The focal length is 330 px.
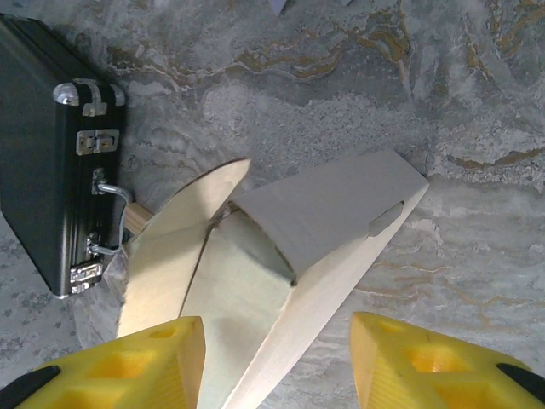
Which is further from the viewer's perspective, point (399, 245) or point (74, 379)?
point (399, 245)

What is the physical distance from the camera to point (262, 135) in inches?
9.61

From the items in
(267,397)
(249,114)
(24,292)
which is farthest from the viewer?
(24,292)

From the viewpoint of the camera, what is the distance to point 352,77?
0.632ft

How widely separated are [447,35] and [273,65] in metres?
0.107

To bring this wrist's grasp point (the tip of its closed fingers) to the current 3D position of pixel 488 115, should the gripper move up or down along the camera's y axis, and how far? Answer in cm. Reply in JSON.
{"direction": "up", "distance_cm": 7.8}

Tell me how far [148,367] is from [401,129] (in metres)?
0.168

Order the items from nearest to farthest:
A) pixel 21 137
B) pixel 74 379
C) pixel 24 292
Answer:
1. pixel 74 379
2. pixel 21 137
3. pixel 24 292

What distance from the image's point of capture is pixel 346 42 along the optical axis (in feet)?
0.626

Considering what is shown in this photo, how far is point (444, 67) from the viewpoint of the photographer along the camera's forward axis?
0.163 metres

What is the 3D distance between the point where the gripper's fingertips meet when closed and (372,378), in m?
0.029

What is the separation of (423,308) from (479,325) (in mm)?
29

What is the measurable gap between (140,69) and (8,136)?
21.7 centimetres

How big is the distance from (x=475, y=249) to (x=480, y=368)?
0.130 meters

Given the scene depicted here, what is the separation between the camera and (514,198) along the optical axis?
157 millimetres

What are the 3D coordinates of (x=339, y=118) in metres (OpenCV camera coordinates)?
(0.040, -0.053, 0.204)

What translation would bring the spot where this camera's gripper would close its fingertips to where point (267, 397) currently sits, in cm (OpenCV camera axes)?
(-0.7, 14.5, 21.6)

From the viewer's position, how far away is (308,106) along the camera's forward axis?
8.47 inches

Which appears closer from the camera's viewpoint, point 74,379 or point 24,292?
point 74,379

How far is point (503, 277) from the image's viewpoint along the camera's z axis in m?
0.168

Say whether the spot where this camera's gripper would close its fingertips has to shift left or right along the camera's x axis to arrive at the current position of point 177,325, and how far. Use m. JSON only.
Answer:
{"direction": "left", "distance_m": 0.025}

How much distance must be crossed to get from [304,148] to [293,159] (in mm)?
12

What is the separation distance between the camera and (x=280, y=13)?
0.212 m

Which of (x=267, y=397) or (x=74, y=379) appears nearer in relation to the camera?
(x=74, y=379)

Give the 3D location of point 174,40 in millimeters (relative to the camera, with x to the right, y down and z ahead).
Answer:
(-83, -139, 279)

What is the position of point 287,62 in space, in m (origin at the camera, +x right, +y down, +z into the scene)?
(0.009, -0.093, 0.218)

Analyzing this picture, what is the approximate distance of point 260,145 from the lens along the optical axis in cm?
24.7
